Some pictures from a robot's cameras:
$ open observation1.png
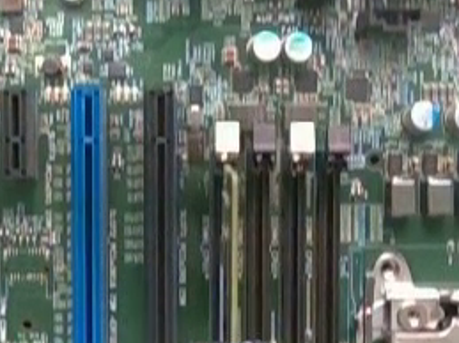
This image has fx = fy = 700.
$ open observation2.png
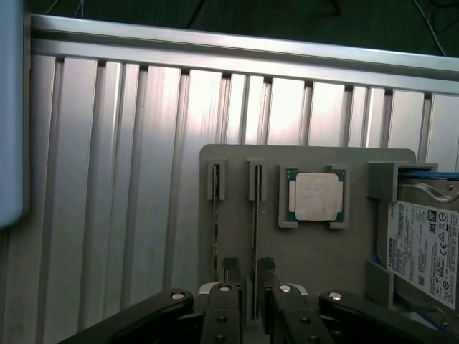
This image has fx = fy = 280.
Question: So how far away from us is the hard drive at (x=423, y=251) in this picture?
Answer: It's roughly 20.0 centimetres from the lens.

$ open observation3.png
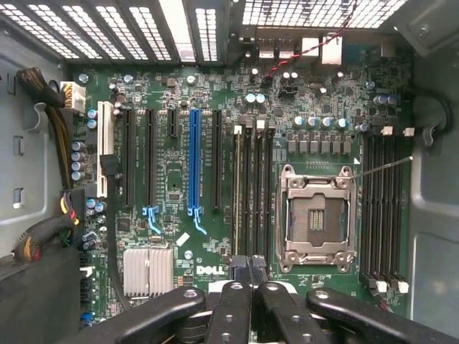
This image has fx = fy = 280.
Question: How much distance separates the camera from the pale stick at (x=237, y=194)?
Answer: Around 26.5 centimetres.

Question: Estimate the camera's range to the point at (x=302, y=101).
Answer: Close to 26.7 centimetres.

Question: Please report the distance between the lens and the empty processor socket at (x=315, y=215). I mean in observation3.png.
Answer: It's about 26.7 centimetres away.

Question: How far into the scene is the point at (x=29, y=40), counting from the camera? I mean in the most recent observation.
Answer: It's about 20.8 centimetres away.

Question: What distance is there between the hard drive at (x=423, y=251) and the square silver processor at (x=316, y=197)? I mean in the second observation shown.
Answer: Estimated: 8.8 centimetres.

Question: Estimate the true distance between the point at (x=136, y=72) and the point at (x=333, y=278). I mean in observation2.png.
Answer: About 27.2 centimetres apart.

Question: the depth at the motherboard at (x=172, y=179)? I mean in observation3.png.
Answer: The camera is 26.6 centimetres from the motherboard at (x=172, y=179).

